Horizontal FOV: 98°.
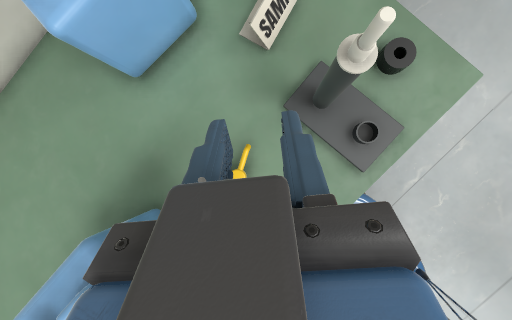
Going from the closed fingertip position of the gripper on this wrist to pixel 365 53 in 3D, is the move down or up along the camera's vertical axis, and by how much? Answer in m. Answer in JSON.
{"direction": "up", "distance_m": 0.070}

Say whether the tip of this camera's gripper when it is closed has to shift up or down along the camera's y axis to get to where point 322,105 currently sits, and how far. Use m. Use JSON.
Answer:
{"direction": "up", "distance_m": 0.068}

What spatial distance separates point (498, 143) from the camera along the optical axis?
1.034m

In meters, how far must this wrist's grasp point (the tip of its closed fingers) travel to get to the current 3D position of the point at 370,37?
0.114

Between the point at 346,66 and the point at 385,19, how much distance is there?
60 millimetres

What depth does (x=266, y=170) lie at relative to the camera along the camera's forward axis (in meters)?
0.410

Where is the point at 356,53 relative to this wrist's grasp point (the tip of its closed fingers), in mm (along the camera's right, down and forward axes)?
(87, -72, 37)

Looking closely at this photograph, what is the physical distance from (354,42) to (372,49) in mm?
16

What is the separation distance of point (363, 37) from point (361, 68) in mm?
36

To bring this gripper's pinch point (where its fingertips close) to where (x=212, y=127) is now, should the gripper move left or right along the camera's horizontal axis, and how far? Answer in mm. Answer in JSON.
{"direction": "left", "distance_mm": 27}

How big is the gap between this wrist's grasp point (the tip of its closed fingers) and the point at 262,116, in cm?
25.9

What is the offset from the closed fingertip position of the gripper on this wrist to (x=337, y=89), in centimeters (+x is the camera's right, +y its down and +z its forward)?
(9.8, -6.6, 11.4)

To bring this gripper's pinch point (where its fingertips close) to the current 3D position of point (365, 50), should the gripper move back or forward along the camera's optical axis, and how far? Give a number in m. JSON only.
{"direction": "forward", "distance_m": 0.031}

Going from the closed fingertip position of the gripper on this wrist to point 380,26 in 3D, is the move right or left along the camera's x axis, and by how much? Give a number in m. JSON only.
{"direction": "right", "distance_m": 0.086}

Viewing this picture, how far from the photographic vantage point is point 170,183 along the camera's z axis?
1.414 feet

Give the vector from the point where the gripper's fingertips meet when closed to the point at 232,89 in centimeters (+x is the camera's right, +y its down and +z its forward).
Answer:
(-4.3, -11.0, 25.6)

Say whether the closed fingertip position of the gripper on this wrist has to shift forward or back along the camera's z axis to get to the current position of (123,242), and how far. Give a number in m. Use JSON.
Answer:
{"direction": "back", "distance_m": 0.084}

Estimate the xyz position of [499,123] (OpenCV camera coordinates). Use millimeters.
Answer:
(1113, -167, 1031)

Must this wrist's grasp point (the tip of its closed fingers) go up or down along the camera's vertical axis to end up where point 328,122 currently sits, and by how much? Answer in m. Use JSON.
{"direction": "up", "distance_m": 0.045}

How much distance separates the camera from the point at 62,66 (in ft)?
1.472
